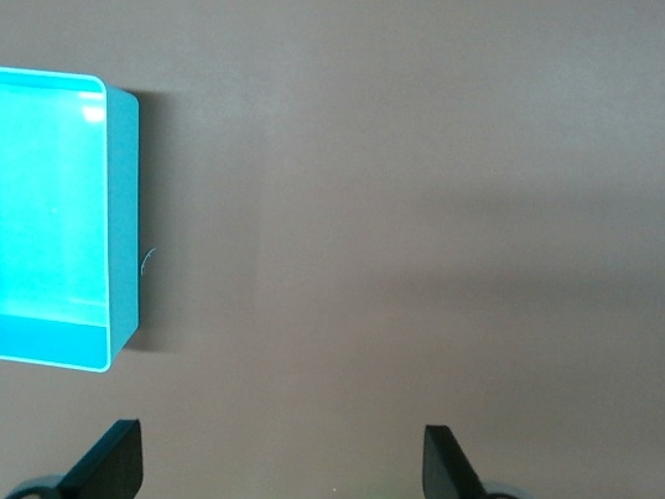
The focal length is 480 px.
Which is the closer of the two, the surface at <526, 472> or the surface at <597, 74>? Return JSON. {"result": "surface at <597, 74>"}
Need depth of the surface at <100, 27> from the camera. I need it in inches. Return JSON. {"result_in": 21.7}
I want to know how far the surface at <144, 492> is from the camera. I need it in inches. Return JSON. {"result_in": 27.2}
